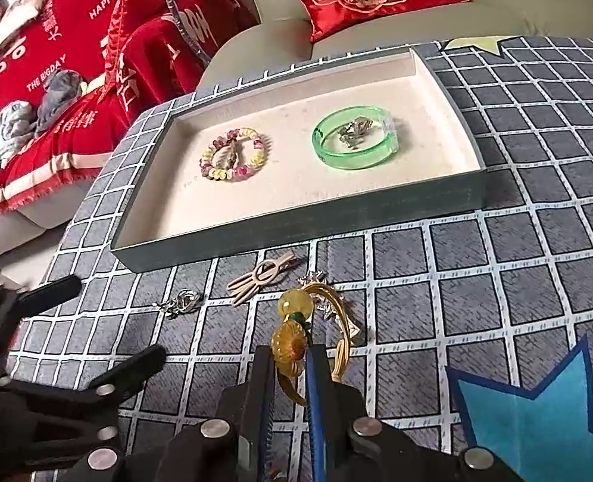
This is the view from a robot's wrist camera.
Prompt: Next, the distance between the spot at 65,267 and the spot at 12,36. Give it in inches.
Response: ~68.9 in.

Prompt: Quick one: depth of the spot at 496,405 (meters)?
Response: ~0.153 m.

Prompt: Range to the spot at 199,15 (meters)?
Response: ~1.075 m.

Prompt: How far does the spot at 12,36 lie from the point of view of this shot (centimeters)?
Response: ~117.8 cm.

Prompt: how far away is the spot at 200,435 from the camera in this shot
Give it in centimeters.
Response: ~7.0 cm.

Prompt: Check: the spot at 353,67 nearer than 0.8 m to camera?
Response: Yes.

